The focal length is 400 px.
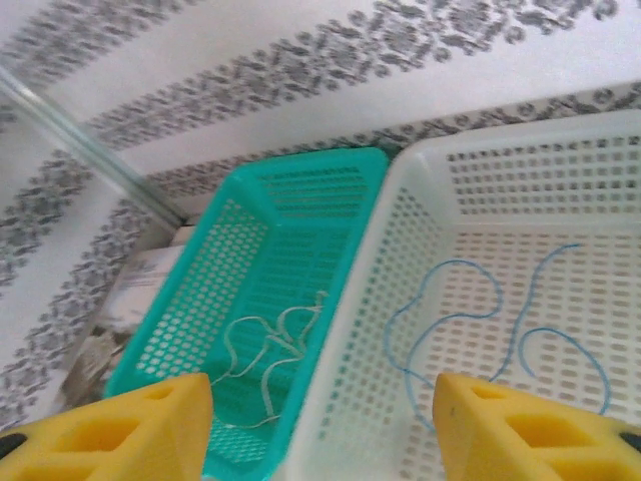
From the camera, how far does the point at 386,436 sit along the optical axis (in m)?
0.34

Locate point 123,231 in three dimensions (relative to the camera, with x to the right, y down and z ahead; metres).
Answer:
(-0.373, -0.024, 0.742)

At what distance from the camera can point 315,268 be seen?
52.0 centimetres

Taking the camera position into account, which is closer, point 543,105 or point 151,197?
point 543,105

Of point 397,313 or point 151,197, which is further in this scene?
point 151,197

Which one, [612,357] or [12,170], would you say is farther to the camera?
[12,170]

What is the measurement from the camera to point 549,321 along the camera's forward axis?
0.34 metres

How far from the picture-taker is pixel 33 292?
624mm

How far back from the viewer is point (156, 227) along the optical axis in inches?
31.39

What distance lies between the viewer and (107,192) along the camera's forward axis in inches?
28.22

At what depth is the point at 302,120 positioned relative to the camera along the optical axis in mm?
481

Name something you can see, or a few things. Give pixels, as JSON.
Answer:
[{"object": "thin blue wire", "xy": [471, 316]}]

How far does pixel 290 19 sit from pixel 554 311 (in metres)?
0.36

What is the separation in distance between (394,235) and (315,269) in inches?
6.40

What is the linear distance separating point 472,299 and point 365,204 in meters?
0.14

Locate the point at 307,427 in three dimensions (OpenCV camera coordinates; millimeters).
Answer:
(-10, 137, 295)

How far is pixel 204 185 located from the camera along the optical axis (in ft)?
2.29

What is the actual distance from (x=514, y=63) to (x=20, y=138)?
690 millimetres
